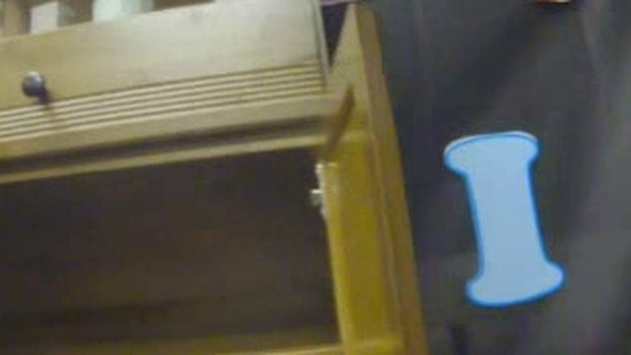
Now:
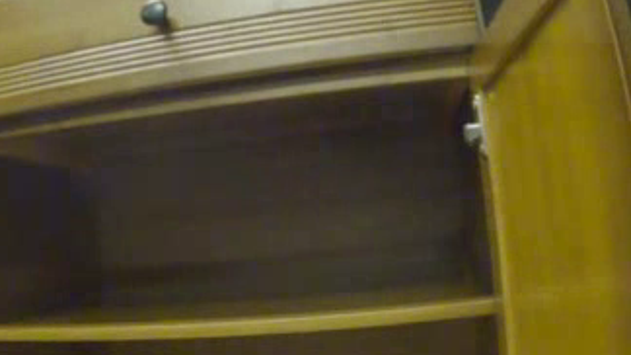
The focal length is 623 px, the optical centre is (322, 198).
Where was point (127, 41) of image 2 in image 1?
[11, 110]
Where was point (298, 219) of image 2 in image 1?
[180, 266]
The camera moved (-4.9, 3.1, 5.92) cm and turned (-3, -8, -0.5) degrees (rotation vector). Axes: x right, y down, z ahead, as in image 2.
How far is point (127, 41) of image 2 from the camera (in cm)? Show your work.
Match in image 1: (11, 110)
Lens distortion: too large to triangulate
Depth ≈ 53.3 cm
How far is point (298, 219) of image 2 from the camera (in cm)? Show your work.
Match in image 1: (180, 266)
Lens distortion: too large to triangulate
Depth ≈ 83.4 cm
